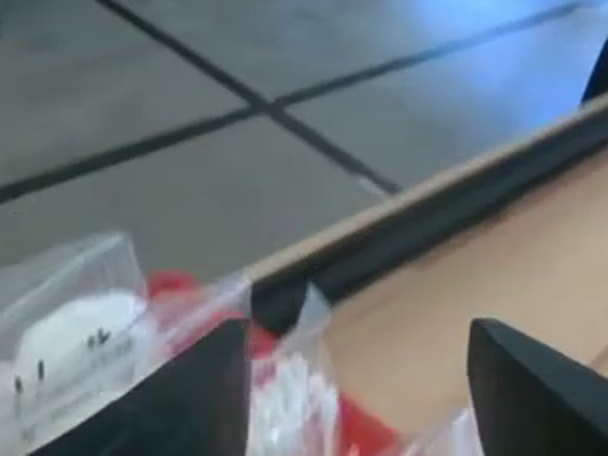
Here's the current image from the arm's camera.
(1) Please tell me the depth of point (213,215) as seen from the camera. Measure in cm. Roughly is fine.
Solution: It's roughly 176 centimeters from the lens.
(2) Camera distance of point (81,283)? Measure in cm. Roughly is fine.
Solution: Approximately 20 centimeters.
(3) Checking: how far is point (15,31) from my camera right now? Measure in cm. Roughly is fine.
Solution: Somewhere near 265 centimeters.
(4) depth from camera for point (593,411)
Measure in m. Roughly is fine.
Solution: 0.07 meters from the camera.
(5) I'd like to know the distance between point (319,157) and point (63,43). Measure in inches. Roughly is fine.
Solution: 49 inches
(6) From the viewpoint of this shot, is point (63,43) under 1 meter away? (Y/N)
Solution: N
